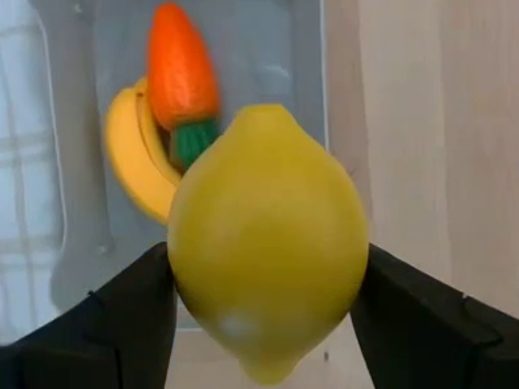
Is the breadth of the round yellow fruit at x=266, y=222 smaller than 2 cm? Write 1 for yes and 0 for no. 0
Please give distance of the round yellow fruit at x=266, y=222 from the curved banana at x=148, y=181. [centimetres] about 15.9 cm
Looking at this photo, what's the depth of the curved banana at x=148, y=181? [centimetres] about 22.9 cm
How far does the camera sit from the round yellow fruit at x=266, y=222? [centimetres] about 7.7 cm
